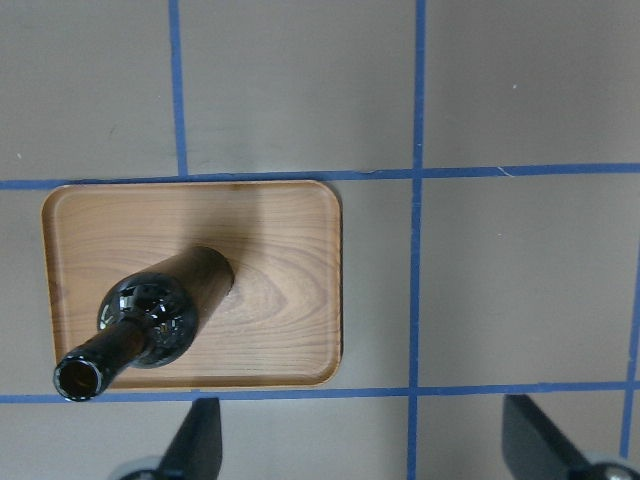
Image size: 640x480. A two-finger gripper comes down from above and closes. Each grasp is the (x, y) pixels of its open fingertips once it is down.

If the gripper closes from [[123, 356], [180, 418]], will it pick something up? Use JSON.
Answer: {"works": false, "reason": "finger_hits_object"}

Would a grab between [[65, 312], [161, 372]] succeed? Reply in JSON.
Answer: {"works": true}

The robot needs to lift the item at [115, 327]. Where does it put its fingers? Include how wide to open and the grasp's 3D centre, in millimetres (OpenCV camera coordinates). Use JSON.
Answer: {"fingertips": [[95, 305], [141, 392]], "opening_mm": 60, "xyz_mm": [-122, 65, 278]}

